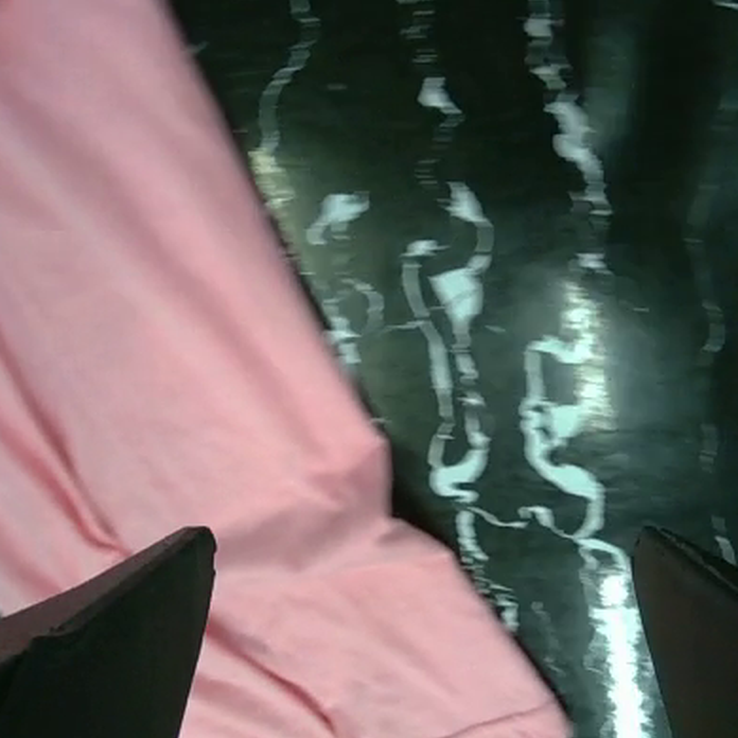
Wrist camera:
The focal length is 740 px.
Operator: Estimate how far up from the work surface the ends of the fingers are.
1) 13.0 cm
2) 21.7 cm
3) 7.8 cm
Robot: 1
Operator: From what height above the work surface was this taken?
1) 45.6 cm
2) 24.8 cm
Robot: 2
